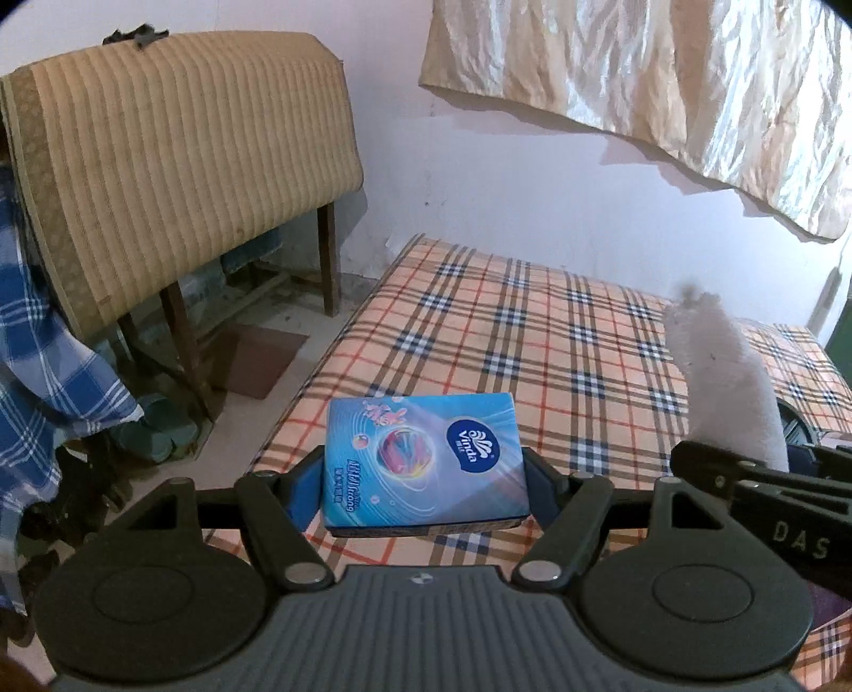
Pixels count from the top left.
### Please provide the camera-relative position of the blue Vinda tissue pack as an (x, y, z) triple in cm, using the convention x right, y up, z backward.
-0.5, -3.1, -12.3

